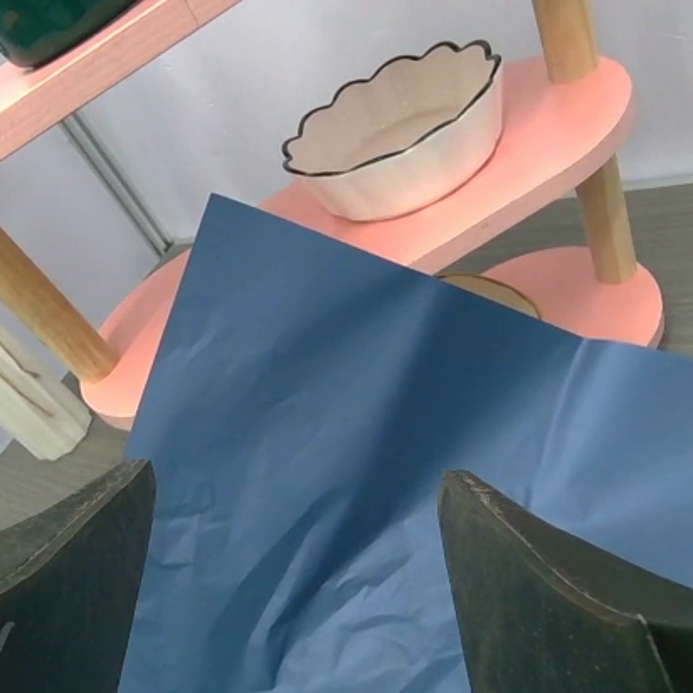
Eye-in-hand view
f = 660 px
What lateral correction lines the TCP up with the white scalloped bowl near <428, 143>? Answer: 2.6 inches right
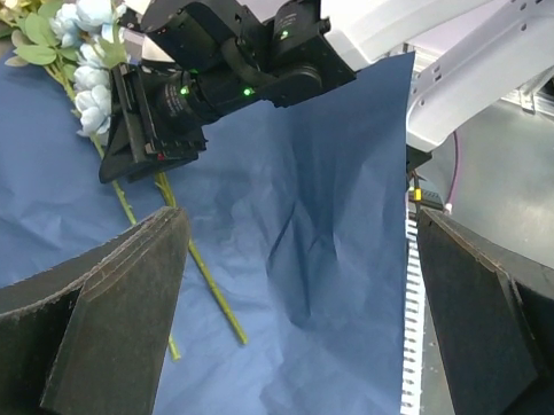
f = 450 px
What lateral correction lines the TCP up with the paper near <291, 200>? Answer: 0.7 inches left
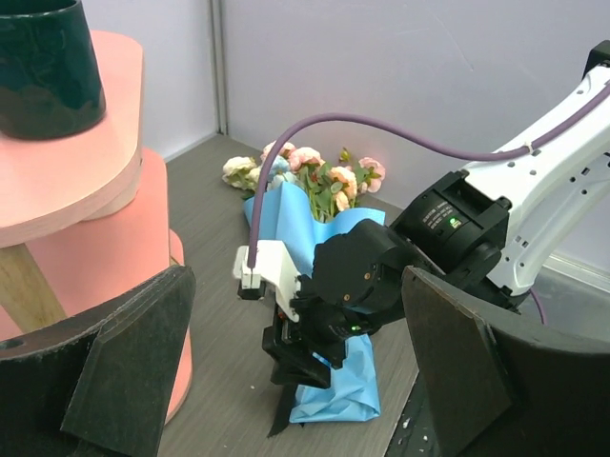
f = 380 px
What lateral correction lines the TCP up with the vase near <51, 90>? Answer: 6.8 inches left
